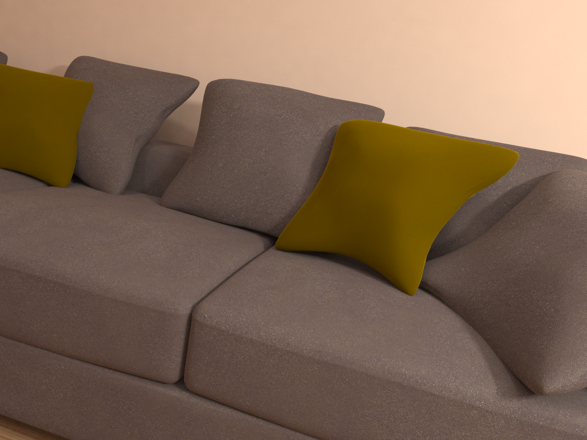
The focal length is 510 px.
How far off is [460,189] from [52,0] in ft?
8.06

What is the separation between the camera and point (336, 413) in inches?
46.3

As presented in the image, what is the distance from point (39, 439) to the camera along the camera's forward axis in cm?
146

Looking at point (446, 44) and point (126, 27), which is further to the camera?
point (126, 27)

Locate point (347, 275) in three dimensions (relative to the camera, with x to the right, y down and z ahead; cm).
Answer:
(17, 17, 157)

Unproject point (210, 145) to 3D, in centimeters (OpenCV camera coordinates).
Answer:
(-33, -29, 200)

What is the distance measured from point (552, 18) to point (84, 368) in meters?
2.26

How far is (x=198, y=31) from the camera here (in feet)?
8.52

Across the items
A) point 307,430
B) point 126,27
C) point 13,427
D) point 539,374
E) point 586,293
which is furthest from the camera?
point 126,27

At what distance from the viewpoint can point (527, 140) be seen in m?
2.30

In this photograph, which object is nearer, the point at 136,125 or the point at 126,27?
the point at 136,125

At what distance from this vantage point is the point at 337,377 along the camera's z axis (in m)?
1.16

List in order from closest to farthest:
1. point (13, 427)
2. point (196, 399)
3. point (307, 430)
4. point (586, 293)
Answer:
point (586, 293) < point (307, 430) < point (196, 399) < point (13, 427)

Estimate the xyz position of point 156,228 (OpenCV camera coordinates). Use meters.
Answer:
(-0.45, 0.03, 1.68)

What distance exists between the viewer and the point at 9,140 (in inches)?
82.4

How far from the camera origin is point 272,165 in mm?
1870

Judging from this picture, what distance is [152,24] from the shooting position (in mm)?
2651

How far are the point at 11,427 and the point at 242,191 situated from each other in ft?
3.41

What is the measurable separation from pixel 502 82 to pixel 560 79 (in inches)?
9.3

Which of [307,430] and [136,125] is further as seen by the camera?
[136,125]

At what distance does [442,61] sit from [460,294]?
134 centimetres

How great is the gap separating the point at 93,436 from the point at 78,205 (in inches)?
30.5

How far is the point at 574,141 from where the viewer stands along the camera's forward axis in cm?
226
